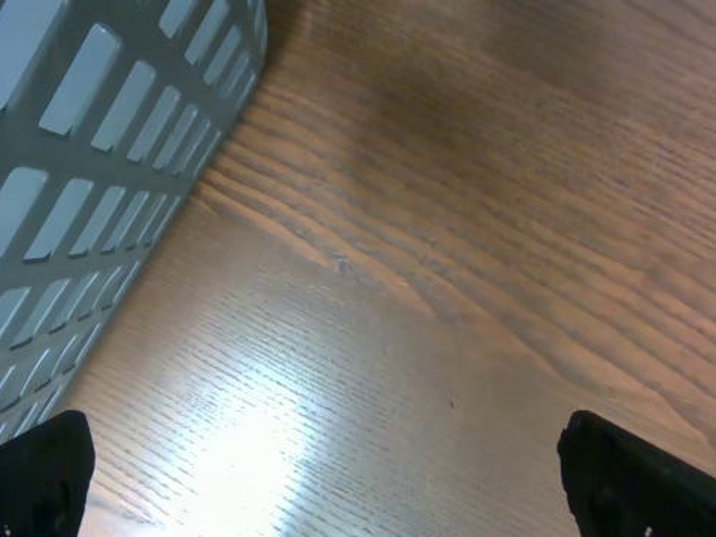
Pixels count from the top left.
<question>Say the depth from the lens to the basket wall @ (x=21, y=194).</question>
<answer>It's 10.6 cm away.</answer>
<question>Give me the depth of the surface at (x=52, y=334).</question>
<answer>The depth is 17.7 cm.</answer>
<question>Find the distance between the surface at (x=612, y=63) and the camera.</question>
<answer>Roughly 27.1 cm from the viewpoint.</answer>
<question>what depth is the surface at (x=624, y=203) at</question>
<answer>It's about 27.3 cm away.</answer>
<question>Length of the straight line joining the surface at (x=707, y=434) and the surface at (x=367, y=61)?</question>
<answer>I get 27.7 cm.</answer>
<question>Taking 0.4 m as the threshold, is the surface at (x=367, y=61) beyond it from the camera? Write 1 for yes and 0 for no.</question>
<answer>0</answer>
